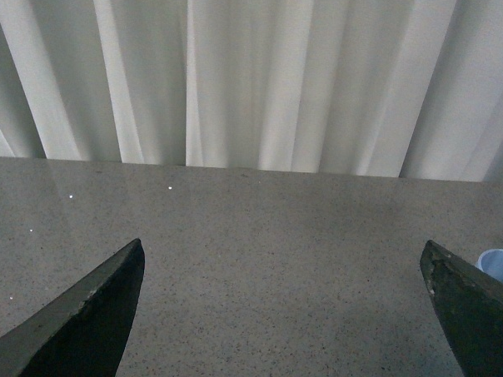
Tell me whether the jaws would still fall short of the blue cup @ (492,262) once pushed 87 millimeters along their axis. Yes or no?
yes
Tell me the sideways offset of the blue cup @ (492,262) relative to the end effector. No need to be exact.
right by 253 millimeters
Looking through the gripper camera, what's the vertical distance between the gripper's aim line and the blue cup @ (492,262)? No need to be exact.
down by 182 millimeters
